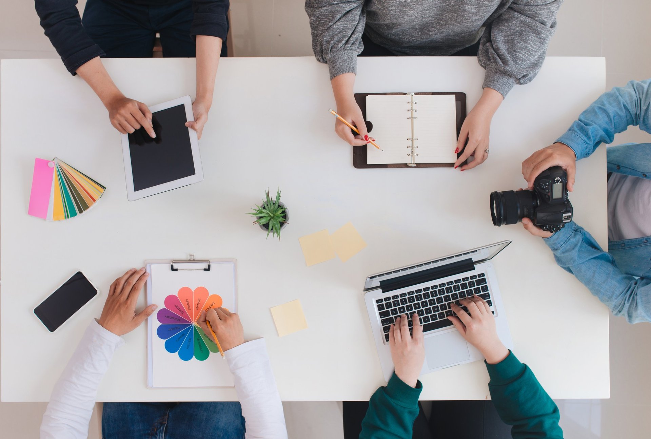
Physically, the brown leather notebook cover is about 11 in in length.
Physically, the laptop keyboard is about 11 in in length.
The longest side of the clipboard at <179, 320> is approximately 13 in.
Edge to edge, the clipboard at <179, 320> spans 8 in.
The camera sees the laptop keyboard at a depth of 42 in.
